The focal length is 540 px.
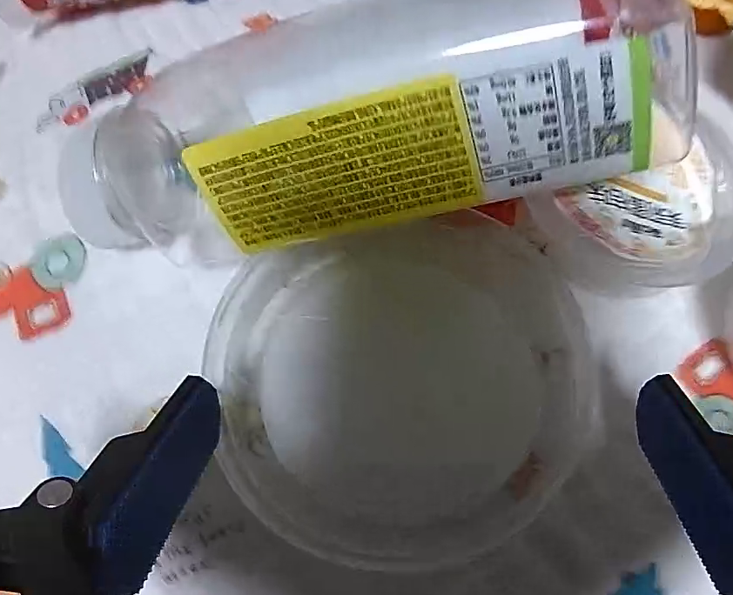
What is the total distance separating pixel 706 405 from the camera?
0.435 feet

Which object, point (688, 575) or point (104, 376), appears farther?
point (104, 376)

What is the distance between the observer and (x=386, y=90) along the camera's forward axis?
0.10 metres

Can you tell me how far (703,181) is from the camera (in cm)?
13.2

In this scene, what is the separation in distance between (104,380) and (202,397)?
56mm

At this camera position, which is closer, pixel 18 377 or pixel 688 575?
pixel 688 575

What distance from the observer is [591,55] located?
87mm

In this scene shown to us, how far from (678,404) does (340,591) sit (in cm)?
9.0

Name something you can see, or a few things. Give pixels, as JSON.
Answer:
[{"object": "clear tub", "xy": [400, 391]}]

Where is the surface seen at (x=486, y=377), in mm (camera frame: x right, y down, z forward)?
(32, 22, 141)

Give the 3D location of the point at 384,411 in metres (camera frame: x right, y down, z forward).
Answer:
(0.004, 0.030, 0.139)

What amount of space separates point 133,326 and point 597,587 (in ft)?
0.48

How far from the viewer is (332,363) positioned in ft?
0.47

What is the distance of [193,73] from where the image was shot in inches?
4.42

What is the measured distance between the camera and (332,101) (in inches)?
3.88

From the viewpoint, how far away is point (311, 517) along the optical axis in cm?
12.8

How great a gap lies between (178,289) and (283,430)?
53 millimetres

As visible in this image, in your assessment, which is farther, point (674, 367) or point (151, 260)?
point (151, 260)
